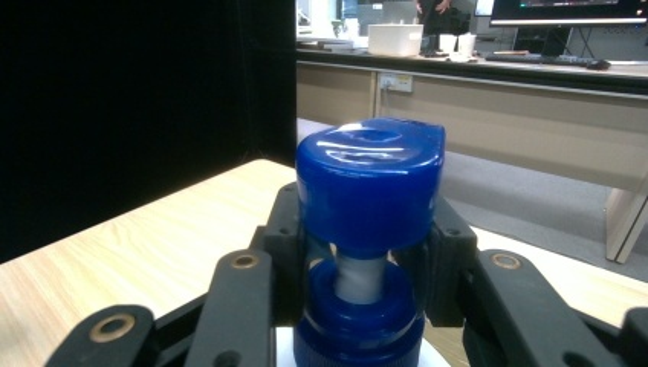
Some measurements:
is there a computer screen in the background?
yes, part of one shows at the top right.
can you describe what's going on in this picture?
a dark gripper is holding a shiny blue plastic object with a whitish neck above a light wood table. behind it there's an office-like space with a long desk, some white containers and a monitor. a black panel or curtain fills the left side.
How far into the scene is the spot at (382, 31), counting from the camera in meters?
Approx. 1.66 metres
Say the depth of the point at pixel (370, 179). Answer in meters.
Approx. 0.06 metres
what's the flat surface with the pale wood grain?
a table top
